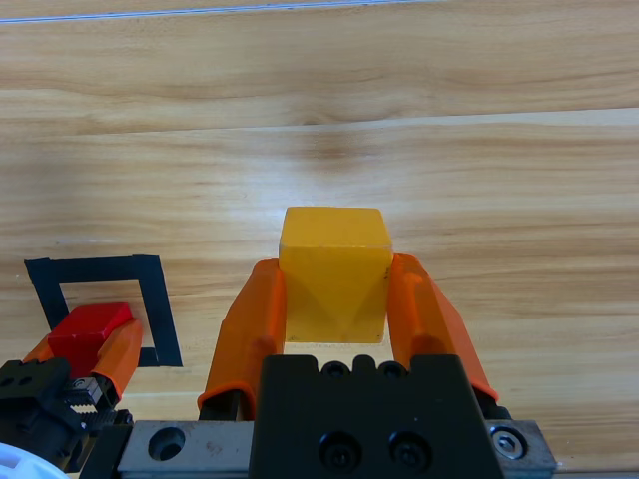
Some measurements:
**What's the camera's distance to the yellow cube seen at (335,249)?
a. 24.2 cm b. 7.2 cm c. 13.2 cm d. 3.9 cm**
c. 13.2 cm

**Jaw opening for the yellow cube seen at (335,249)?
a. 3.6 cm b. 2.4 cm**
a. 3.6 cm

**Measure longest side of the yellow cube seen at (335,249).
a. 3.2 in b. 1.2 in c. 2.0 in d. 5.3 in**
c. 2.0 in

